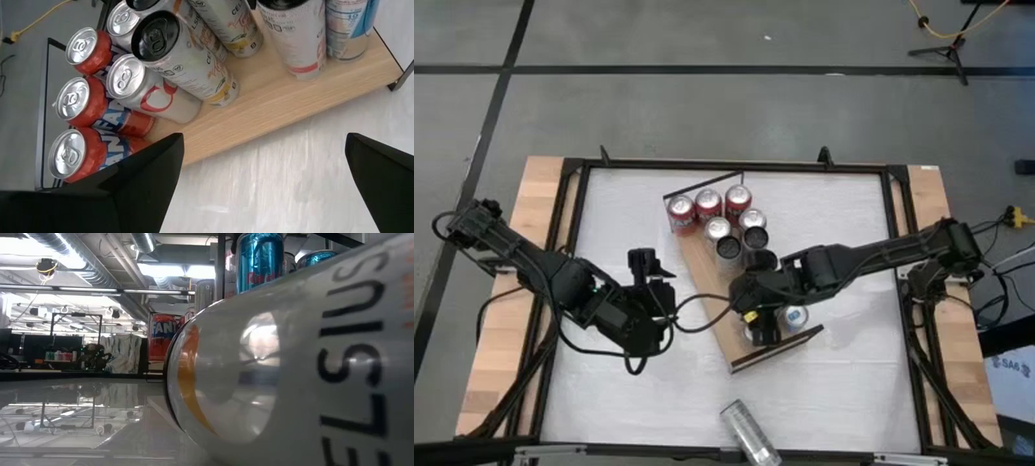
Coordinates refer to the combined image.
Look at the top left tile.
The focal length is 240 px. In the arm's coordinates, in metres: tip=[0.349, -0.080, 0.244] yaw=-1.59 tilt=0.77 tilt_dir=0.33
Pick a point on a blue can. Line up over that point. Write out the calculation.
Blue can: at (356, 4)
Spot straight below the gripper: (305, 175)
Gap right in the image: about 0.069 m
Gap up in the image: about 0.134 m
Image right, in the arm's axes = (cos(yaw), sin(yaw)) = (cos(-1.59), sin(-1.59)) = (-0.019, -1.000)
Image up, in the arm's axes = (-sin(yaw), cos(yaw)) = (1.000, -0.019)
Move = gap right * image right + gap up * image up = 0.069 * (-0.019, -1.000) + 0.134 * (1.000, -0.019) = (0.133, -0.072) m
New position = tip + move = (0.349, -0.080) + (0.133, -0.072) = (0.482, -0.152) m
Length of the move = sqrt(0.133^2 + (-0.072)^2) = 0.151 m
Lined up to begin with (within 0.02 m)? 0.151 >= 0.02, so no
